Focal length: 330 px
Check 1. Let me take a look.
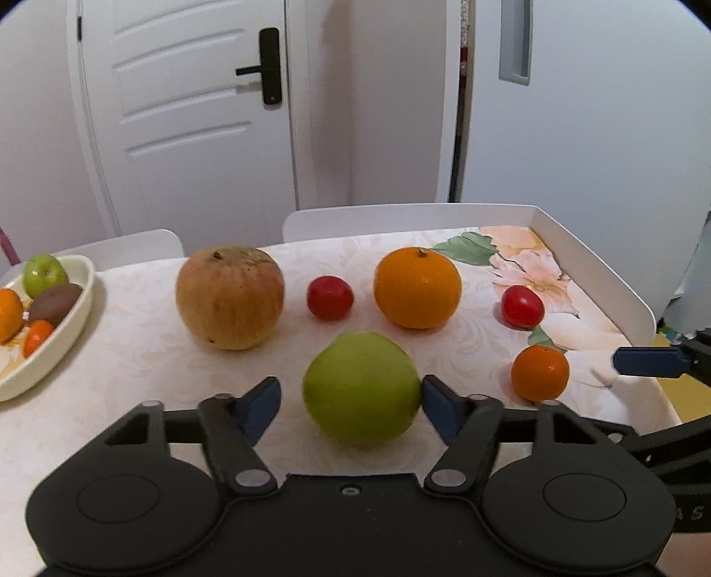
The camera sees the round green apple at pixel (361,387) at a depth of thirteen centimetres.
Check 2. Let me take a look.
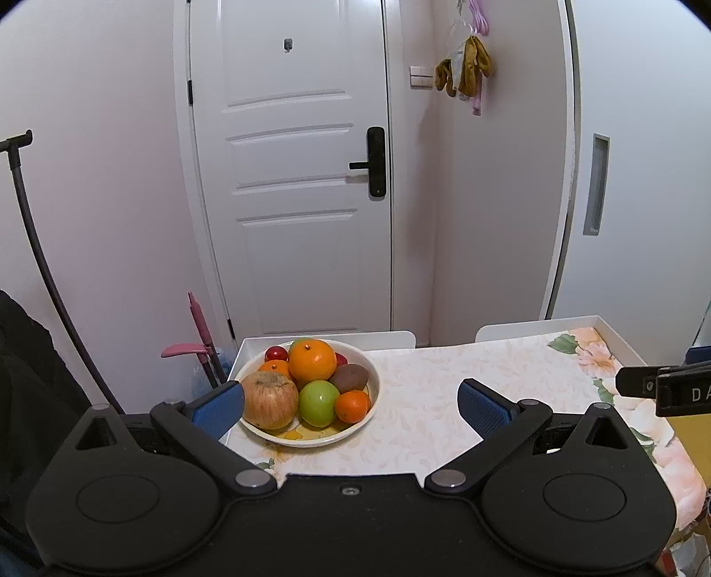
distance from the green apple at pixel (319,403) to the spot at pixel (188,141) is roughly one hundred twenty-one centimetres
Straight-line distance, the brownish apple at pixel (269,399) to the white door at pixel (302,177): one hundred five centimetres.
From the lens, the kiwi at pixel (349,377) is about forty-two centimetres away.
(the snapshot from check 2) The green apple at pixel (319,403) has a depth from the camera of thirty-seven centimetres.
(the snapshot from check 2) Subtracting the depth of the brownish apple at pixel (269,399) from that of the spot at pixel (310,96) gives seventy centimetres.
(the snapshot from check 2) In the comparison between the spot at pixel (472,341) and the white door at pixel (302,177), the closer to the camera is the spot at pixel (472,341).
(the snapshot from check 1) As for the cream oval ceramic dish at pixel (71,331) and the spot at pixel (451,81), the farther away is the spot at pixel (451,81).
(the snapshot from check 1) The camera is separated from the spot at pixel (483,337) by twenty-two centimetres.
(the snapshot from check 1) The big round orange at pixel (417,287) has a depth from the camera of twenty centimetres.
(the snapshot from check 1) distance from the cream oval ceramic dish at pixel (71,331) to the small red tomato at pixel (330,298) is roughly twenty-one centimetres
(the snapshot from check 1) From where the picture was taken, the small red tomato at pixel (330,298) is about twenty-two centimetres away.
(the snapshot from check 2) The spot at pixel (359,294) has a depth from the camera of one hundred forty-five centimetres.
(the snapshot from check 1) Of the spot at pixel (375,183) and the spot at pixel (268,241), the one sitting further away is the spot at pixel (268,241).
